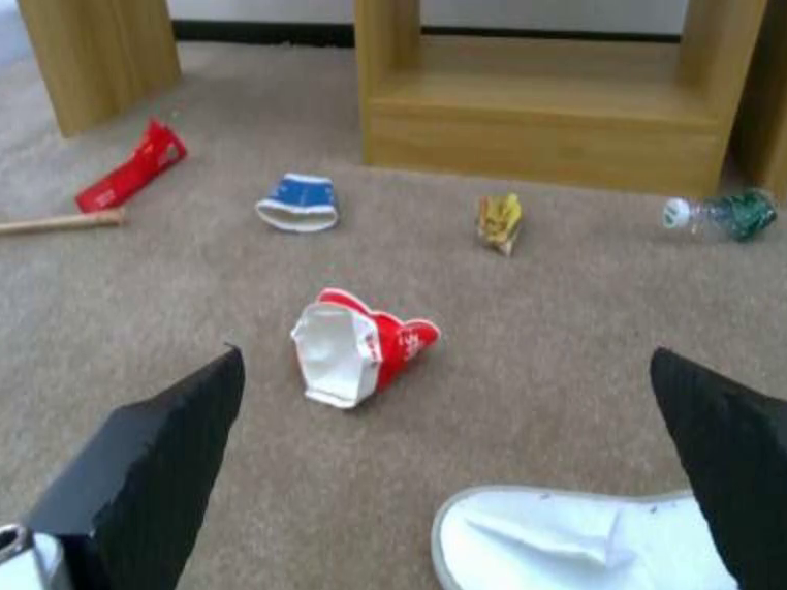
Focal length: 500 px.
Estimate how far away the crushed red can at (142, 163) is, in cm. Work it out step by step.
True size ≈ 20.5 cm
Opposite edges: (95, 211), (174, 132)
Size in the image = √((174 - 95)² + (211 - 132)²) = 112 px
Distance from the camera = focal length × true size / size in the image = 500 × 20.5 / 112 = 91.5 cm
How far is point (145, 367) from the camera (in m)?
0.564
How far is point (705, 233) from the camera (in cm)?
69.7
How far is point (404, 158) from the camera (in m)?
0.864
